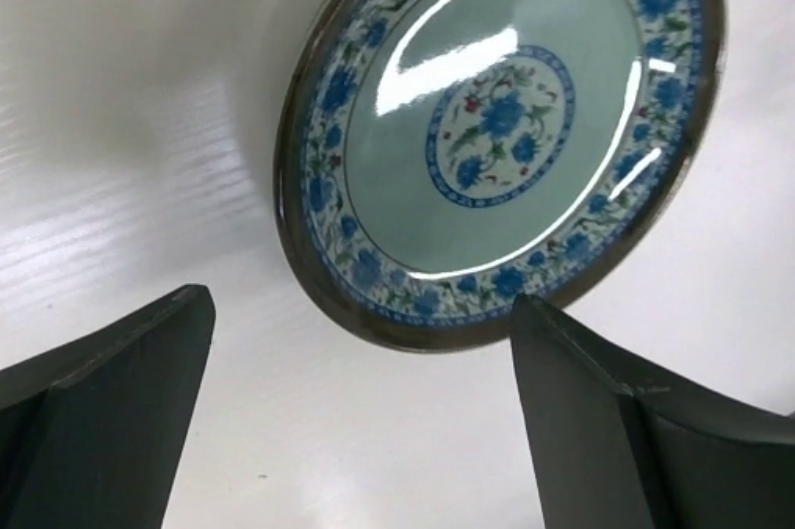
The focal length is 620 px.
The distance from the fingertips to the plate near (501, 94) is 80 mm.
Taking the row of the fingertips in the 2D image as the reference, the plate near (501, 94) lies above it.
